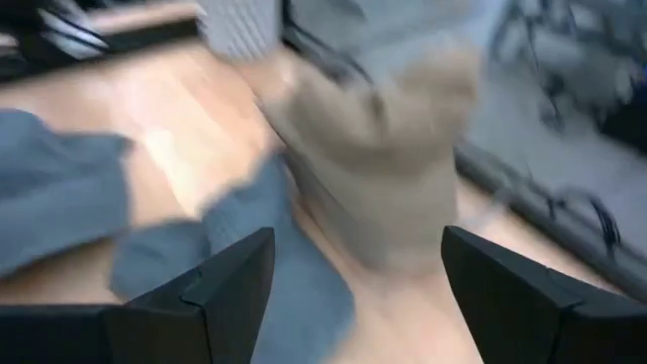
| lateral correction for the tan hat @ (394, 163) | Right |
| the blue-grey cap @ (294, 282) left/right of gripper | Left |
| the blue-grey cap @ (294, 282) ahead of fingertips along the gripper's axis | 12.3cm |
